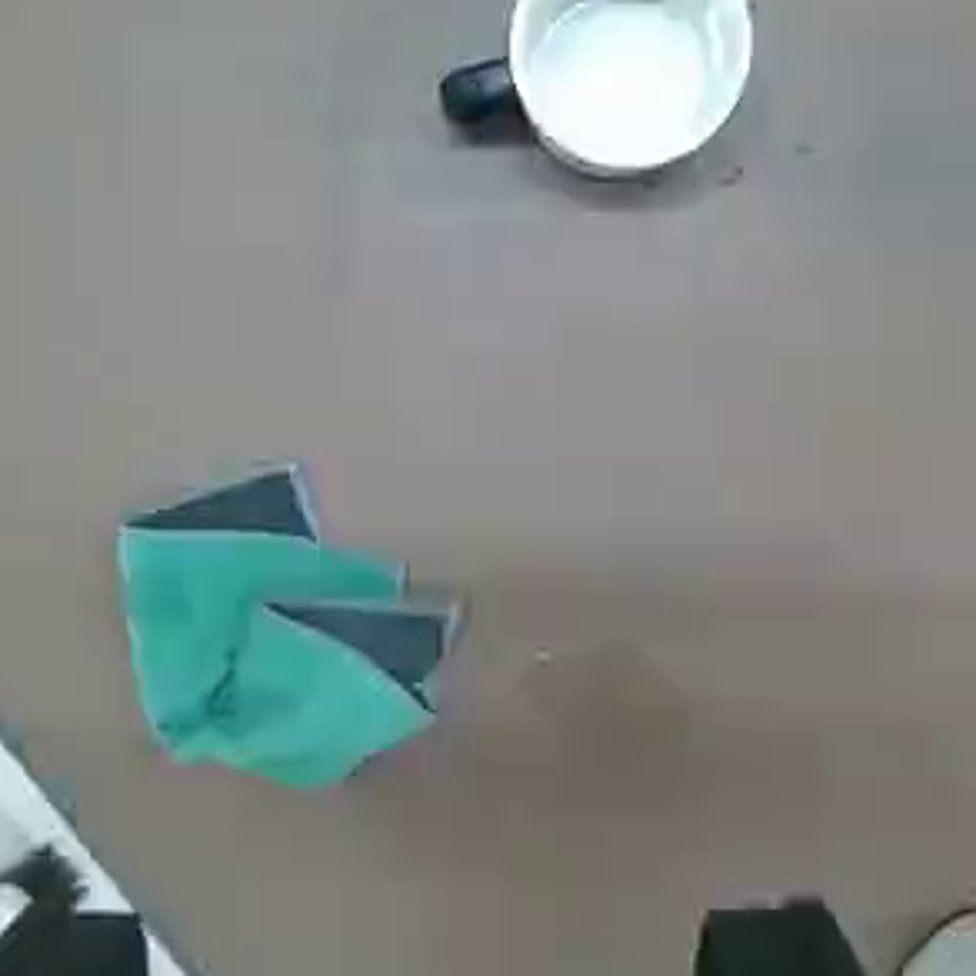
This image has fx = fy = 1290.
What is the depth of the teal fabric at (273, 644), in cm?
63.2
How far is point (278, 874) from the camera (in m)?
0.656
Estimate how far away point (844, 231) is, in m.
0.602
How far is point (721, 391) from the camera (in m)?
0.615
